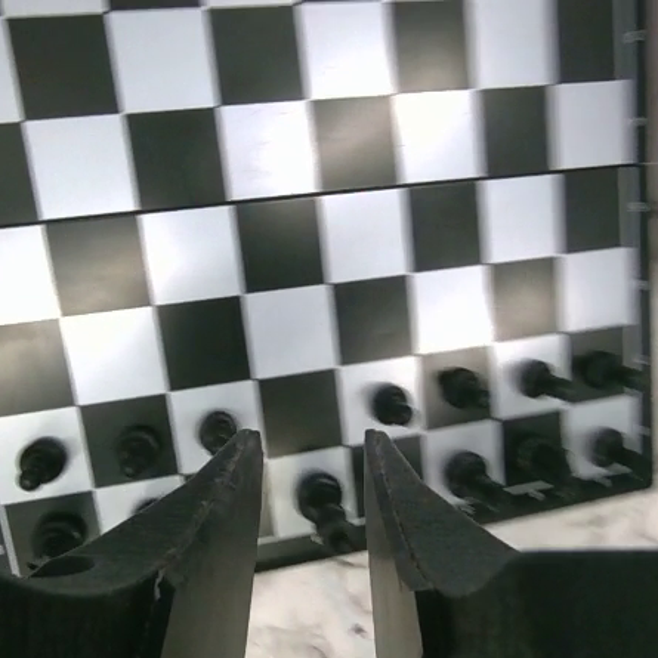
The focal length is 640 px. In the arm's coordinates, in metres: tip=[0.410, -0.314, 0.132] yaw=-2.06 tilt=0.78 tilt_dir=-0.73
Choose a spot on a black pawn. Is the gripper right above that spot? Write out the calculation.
Black pawn: pixel (43, 457)
Going straight down, the gripper lands at: (265, 384)
Gap right in the image ≈ -0.078 m
Gap up in the image ≈ -0.022 m
Image right, in the arm's axes = (cos(yaw), sin(yaw)) = (cos(-2.06), sin(-2.06)) = (-0.470, -0.883)
Image up, in the arm's axes = (-sin(yaw), cos(yaw)) = (0.883, -0.470)
Move = gap right × image right + gap up × image up = -0.078 × (-0.470, -0.883) + (-0.022) × (0.883, -0.470) = (0.017, 0.079) m
New position = tip + move = (0.410, -0.314) + (0.017, 0.079) = (0.427, -0.235) m
Distance to move = √(0.017² + 0.079²) = 0.081 m
Lined up (within 0.02 m)? 0.081 ≥ 0.02, so no
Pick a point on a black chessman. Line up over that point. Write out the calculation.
Black chessman: pixel (317, 494)
Going straight down, the gripper lands at: (265, 384)
Gap right in the image ≈ 0.018 m
Gap up in the image ≈ -0.042 m
Image right, in the arm's axes = (cos(yaw), sin(yaw)) = (cos(-2.06), sin(-2.06)) = (-0.470, -0.883)
Image up, in the arm's axes = (-sin(yaw), cos(yaw)) = (0.883, -0.470)
Move = gap right × image right + gap up × image up = 0.018 × (-0.470, -0.883) + (-0.042) × (0.883, -0.470) = (-0.046, 0.004) m
New position = tip + move = (0.410, -0.314) + (-0.046, 0.004) = (0.364, -0.310) m
Distance to move = √((-0.046)² + 0.004²) = 0.046 m
Already lined up (within 0.02 m)? 0.046 ≥ 0.02, so no
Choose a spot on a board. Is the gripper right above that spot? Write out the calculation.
Board: pixel (260, 207)
Going straight down, the gripper lands at: (265, 384)
Gap right in the image ≈ -0.001 m
Gap up in the image ≈ 0.064 m
Image right, in the arm's axes = (cos(yaw), sin(yaw)) = (cos(-2.06), sin(-2.06)) = (-0.470, -0.883)
Image up, in the arm's axes = (-sin(yaw), cos(yaw)) = (0.883, -0.470)
Move = gap right × image right + gap up × image up = -0.001 × (-0.470, -0.883) + 0.064 × (0.883, -0.470) = (0.057, -0.029) m
New position = tip + move = (0.410, -0.314) + (0.057, -0.029) = (0.467, -0.343) m
Distance to move = √(0.057² + (-0.029)²) = 0.064 m
Lined up (within 0.02 m)? 0.064 ≥ 0.02, so no
